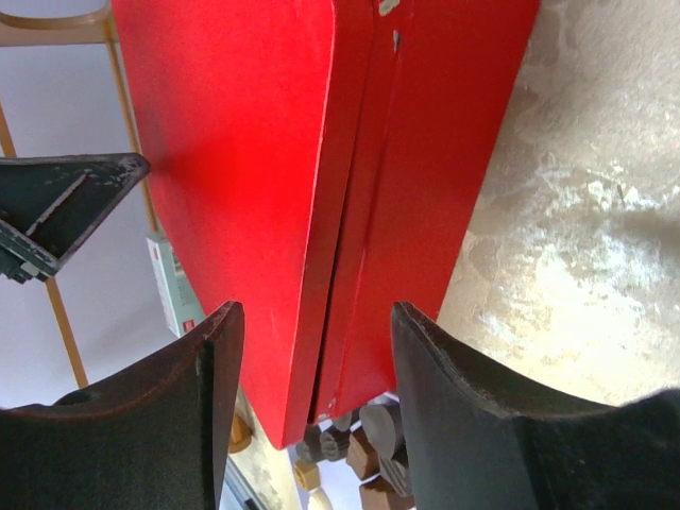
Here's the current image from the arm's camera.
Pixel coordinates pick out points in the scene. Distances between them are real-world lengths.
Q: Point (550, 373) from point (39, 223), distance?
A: approximately 263 millimeters
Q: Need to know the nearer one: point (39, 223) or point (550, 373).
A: point (550, 373)
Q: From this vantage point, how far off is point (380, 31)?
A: approximately 117 millimeters
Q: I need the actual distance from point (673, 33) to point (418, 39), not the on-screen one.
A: approximately 64 millimeters
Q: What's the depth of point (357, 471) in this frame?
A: approximately 300 millimeters
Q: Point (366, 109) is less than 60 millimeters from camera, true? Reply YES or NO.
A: NO
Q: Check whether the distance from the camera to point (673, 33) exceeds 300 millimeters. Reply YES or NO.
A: NO
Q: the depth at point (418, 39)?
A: approximately 126 millimeters
